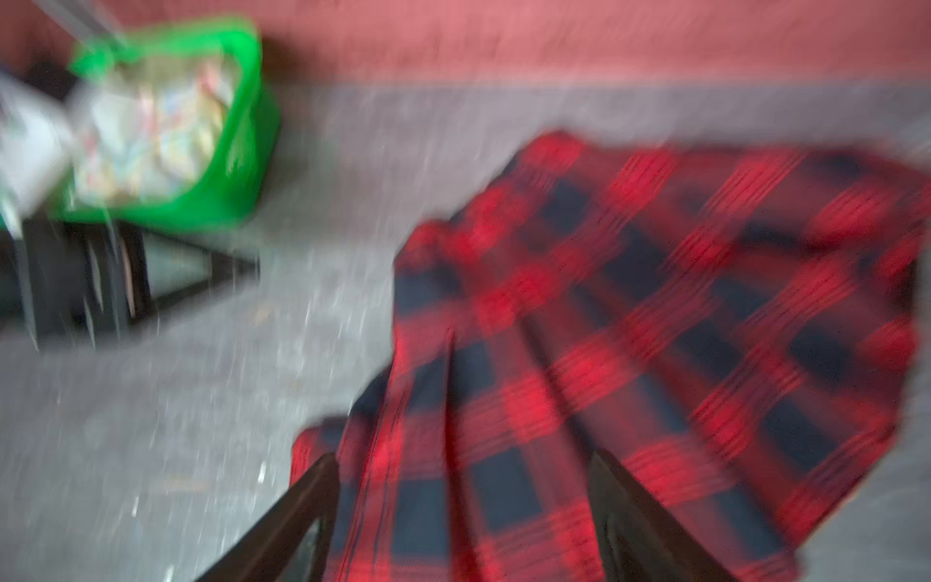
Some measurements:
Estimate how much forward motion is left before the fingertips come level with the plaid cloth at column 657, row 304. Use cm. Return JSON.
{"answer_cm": 17}
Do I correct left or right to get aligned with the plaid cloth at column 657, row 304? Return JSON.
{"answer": "right"}
